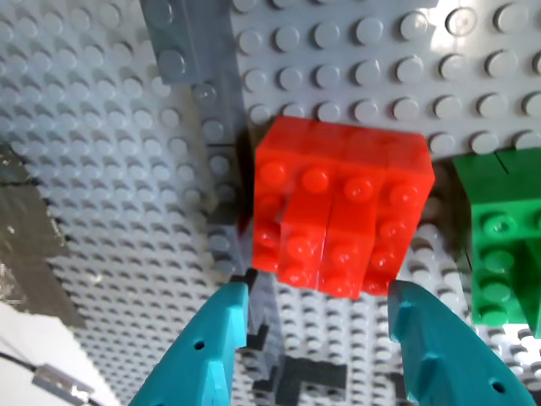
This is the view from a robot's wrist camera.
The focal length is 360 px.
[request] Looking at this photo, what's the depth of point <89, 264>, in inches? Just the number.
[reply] 5.3
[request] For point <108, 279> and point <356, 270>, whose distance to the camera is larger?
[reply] point <108, 279>
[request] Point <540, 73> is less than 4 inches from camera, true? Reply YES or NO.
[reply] YES.
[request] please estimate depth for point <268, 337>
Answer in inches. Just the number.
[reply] 4.3
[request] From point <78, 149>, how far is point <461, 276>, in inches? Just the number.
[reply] 4.3
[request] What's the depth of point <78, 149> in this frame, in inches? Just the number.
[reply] 4.1
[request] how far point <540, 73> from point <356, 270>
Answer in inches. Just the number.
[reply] 1.9
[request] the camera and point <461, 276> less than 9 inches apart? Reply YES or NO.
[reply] YES.
